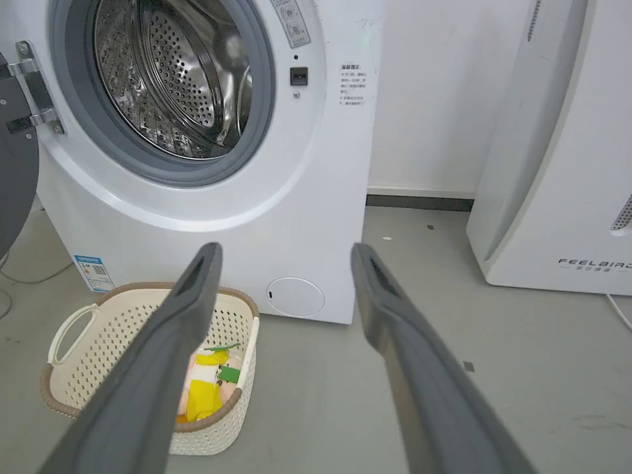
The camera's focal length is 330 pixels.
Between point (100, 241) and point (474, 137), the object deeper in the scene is point (474, 137).
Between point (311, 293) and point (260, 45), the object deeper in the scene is point (311, 293).
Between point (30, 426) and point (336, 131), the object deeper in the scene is point (30, 426).
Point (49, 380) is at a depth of 16 inches.
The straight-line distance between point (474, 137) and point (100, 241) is 37 inches.
